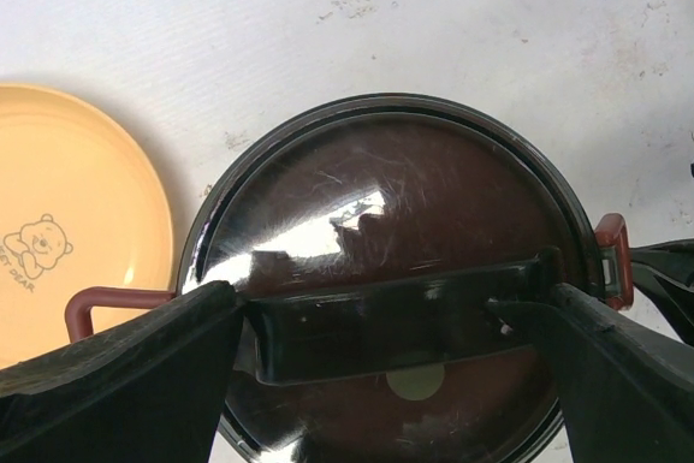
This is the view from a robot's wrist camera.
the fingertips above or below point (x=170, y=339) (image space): above
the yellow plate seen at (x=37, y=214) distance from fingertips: 31 centimetres
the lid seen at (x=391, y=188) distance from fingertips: 4 centimetres
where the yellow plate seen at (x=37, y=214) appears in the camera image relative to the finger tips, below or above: above
